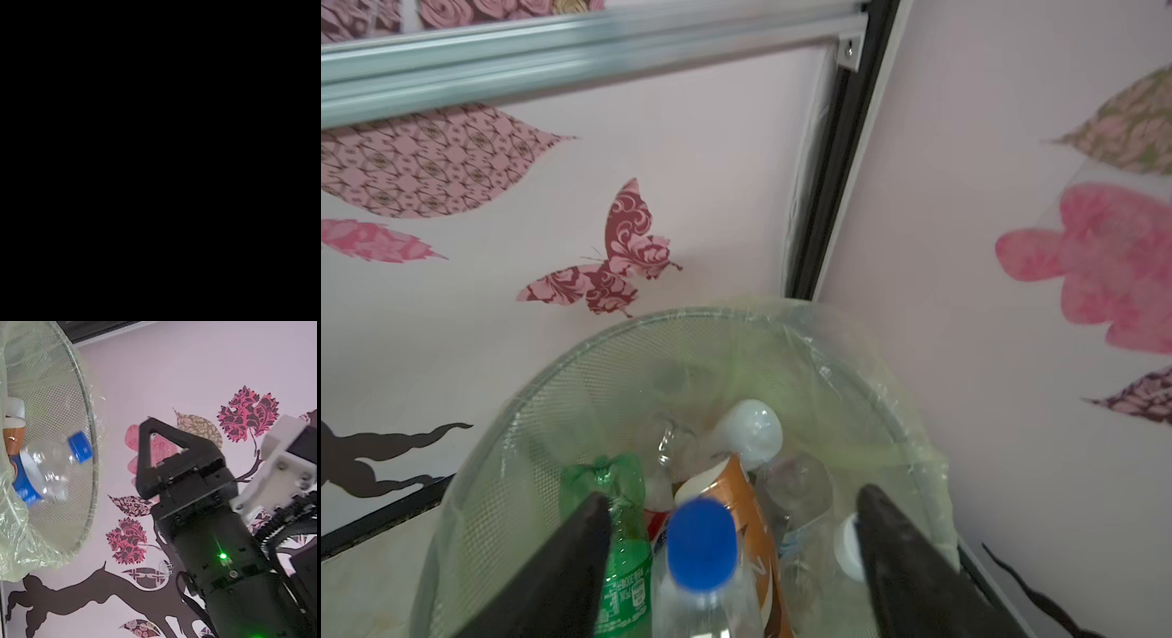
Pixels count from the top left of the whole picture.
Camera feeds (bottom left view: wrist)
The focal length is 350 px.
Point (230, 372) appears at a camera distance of sixty-seven centimetres.
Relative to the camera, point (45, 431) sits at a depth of fifty-one centimetres.
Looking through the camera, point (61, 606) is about seventy-one centimetres away.
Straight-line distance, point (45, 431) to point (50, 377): seven centimetres.
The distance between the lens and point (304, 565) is twenty-seven centimetres.
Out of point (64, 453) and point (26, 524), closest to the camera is point (26, 524).
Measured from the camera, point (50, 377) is forty-eight centimetres away.
